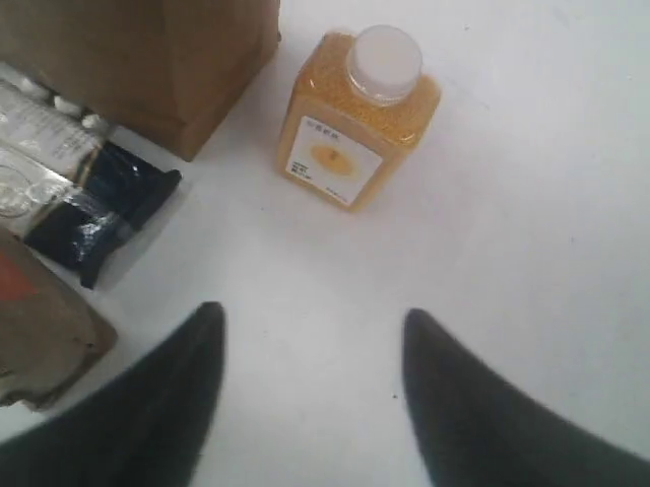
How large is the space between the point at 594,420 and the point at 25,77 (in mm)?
499

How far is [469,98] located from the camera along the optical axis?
0.467 m

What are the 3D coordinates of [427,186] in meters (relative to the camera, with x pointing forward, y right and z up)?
(0.426, 0.088, 0.030)

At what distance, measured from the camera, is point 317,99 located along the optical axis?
11.55 inches

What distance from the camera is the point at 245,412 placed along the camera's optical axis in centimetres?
34.1

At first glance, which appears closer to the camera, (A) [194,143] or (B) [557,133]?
(A) [194,143]

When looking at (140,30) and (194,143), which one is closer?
(140,30)

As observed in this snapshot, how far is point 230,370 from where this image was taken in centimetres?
34.9

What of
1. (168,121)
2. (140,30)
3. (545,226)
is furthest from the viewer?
(545,226)

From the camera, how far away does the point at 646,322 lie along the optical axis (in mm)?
410

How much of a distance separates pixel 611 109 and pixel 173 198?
1.365ft

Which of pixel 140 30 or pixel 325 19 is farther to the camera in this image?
pixel 325 19

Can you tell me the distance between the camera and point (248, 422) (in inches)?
13.34

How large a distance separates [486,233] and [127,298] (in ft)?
0.934

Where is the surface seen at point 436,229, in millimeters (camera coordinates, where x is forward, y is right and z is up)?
(412, 92, -7)

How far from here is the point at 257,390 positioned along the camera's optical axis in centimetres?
34.7

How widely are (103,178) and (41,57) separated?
88 mm

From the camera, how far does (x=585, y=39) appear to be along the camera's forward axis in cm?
51.7

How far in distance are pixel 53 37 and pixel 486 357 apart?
0.365m

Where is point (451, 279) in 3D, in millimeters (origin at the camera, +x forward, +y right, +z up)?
(398, 101, -46)

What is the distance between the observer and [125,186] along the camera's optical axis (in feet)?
1.211

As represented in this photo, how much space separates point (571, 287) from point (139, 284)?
1.105ft

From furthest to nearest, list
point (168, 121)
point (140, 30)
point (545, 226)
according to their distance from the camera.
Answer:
1. point (545, 226)
2. point (168, 121)
3. point (140, 30)
